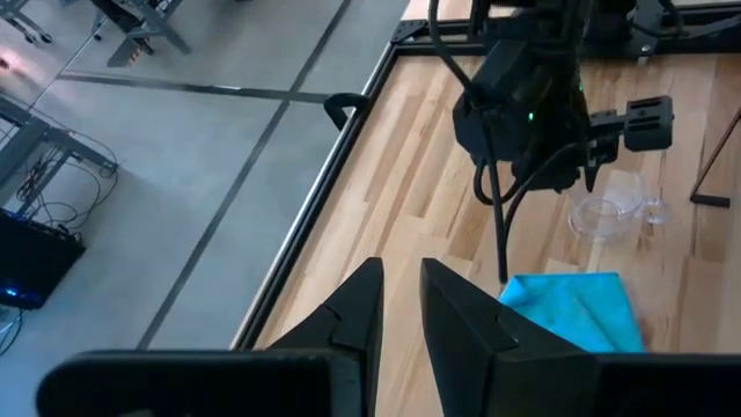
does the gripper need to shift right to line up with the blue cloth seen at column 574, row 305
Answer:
yes
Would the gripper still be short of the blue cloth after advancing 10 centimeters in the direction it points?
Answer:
yes
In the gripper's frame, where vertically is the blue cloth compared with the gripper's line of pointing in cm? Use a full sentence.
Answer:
For the arm to point straight at the blue cloth, its up/down shift in the gripper's own frame is 19.0 centimeters down.
